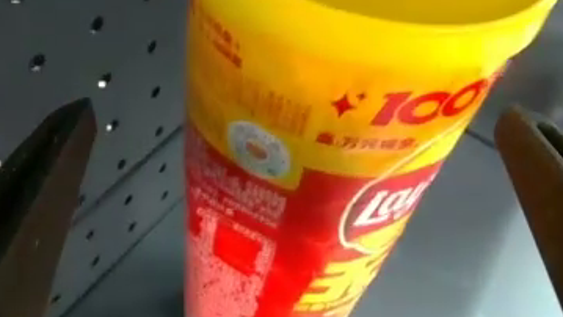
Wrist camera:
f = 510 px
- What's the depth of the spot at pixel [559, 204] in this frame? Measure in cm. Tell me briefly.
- The estimated depth of the spot at pixel [559, 204] from the camera is 10.3 centimeters.
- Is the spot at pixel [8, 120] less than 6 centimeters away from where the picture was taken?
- no
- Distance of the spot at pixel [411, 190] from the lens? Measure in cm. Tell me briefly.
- From the viewpoint of this photo, the spot at pixel [411, 190] is 11.1 centimeters away.
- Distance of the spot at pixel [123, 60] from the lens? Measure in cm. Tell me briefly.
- From the lens, the spot at pixel [123, 60] is about 18.4 centimeters away.
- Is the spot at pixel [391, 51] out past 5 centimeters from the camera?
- yes
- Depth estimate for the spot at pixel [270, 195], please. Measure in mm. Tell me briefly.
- The spot at pixel [270, 195] has a depth from the camera of 109 millimeters.
